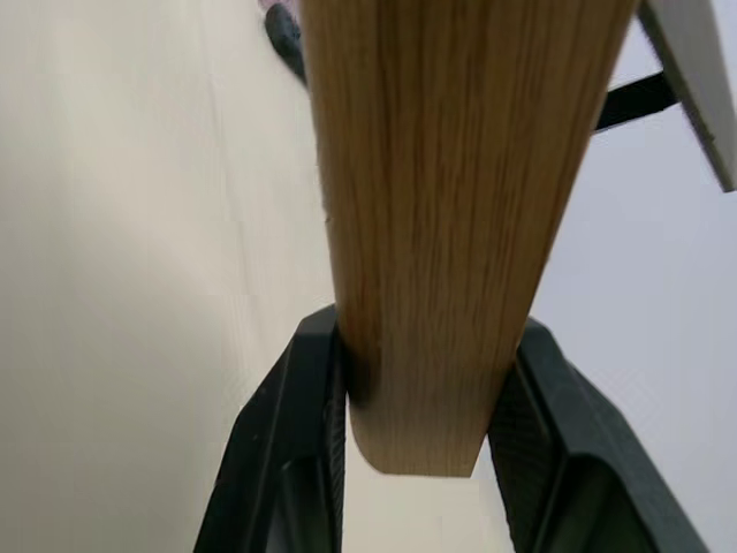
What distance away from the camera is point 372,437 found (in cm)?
9.0

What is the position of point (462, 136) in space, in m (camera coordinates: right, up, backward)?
(0.011, 0.016, -0.051)

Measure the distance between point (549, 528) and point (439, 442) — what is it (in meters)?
0.028

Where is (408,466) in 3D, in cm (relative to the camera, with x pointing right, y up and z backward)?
(0.9, -4.1, -9.8)

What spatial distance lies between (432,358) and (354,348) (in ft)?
0.040

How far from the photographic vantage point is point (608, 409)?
6.1cm

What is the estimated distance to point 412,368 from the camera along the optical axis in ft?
0.234

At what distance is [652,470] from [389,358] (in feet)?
0.123

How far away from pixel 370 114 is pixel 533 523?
0.196ft

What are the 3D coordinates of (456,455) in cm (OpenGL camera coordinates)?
(1.9, -3.6, -9.2)

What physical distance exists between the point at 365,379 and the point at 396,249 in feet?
0.088

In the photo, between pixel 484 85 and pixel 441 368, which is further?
pixel 441 368

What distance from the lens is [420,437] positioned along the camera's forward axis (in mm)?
87

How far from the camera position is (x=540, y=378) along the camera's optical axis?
0.211 feet

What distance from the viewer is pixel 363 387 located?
7.8cm

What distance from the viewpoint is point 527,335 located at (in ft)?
0.238

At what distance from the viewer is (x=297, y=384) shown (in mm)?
66

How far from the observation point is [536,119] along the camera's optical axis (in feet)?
0.165

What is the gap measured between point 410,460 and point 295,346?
0.138 ft
